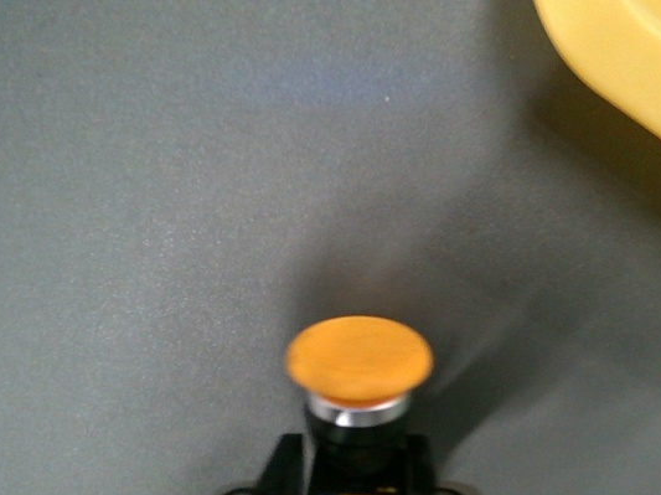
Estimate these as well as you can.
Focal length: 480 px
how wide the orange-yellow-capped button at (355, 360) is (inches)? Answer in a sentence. From the image, the width of the orange-yellow-capped button at (355, 360) is estimated at 1.5 in.
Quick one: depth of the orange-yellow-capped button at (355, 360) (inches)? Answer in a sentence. The distance from the camera to the orange-yellow-capped button at (355, 360) is 5.0 in.
